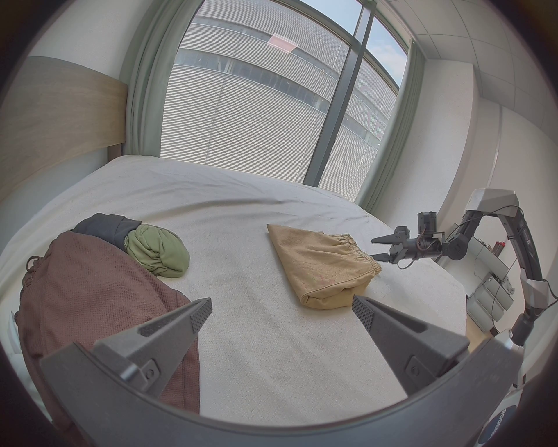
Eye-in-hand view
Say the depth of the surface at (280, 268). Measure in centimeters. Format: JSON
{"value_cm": 32.7}
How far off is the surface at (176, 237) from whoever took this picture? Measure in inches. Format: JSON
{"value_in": 10.4}
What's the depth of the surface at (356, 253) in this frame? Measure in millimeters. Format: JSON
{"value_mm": 381}
